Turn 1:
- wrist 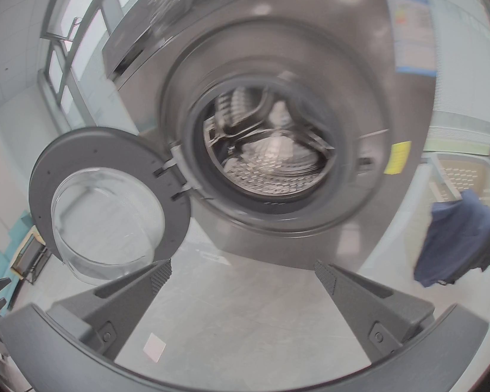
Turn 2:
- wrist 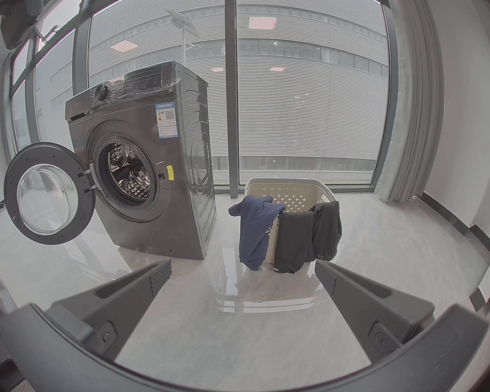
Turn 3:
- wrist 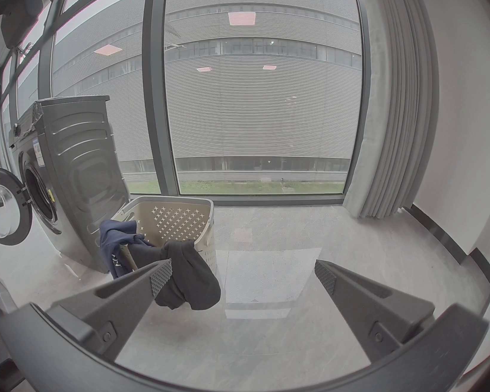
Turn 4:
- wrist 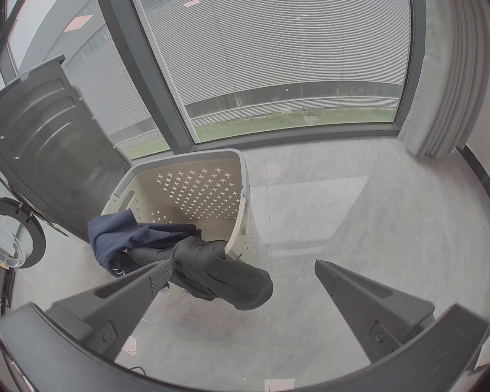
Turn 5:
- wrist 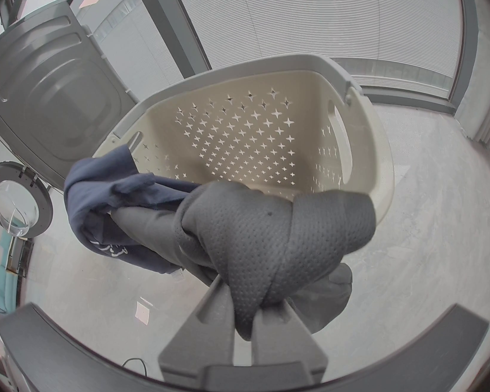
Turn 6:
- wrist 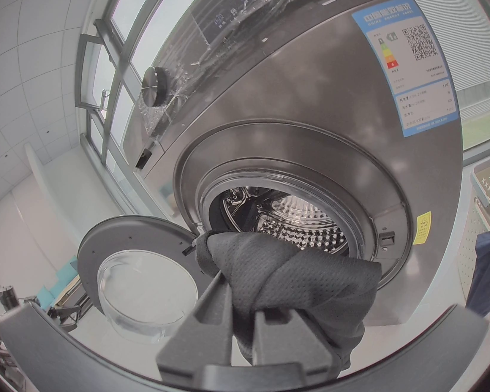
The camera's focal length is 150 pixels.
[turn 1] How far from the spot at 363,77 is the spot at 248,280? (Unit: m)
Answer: About 0.668 m, straight-line.
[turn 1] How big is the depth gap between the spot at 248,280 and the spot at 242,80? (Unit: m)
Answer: 0.399 m more distance.
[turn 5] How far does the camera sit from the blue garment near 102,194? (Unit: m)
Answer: The camera is 0.126 m from the blue garment near 102,194.
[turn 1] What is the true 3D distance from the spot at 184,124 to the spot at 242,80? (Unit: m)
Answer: Around 0.149 m.
